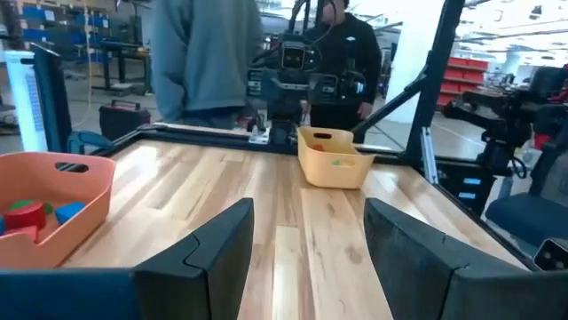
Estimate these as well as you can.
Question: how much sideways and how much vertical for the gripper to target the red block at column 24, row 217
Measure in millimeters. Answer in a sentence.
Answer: The move is 324mm to the left and 122mm down.

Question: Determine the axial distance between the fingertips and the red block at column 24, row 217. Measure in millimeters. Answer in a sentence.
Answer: The red block at column 24, row 217 is 200mm ahead.

